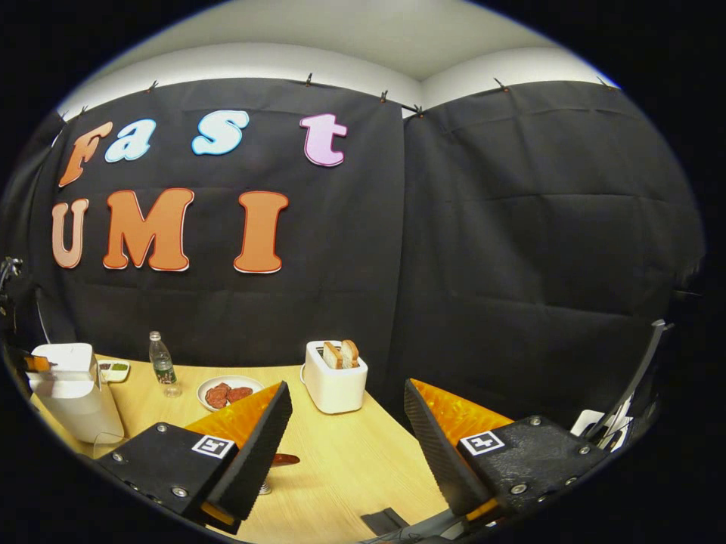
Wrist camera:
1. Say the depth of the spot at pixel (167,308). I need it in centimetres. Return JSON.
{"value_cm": 60.7}
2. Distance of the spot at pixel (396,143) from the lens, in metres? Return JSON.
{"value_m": 0.942}
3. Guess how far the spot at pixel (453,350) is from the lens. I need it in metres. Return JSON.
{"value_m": 0.754}
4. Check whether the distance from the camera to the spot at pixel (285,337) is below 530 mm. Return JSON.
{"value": false}
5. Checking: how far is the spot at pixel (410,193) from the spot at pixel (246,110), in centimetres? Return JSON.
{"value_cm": 77.2}
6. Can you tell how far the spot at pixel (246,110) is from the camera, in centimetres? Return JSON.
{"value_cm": 63.6}
